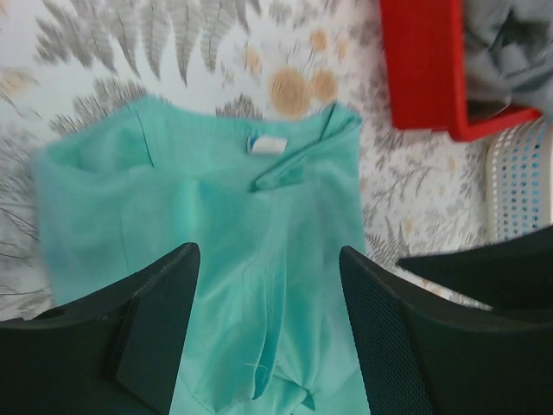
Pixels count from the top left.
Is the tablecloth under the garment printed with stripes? No, it is printed with fern-like leaves and other plant shapes.
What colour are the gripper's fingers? Black
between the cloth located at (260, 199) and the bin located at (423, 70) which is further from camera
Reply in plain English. The bin is further.
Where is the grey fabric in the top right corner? The grey fabric is inside the container in the top right corner.
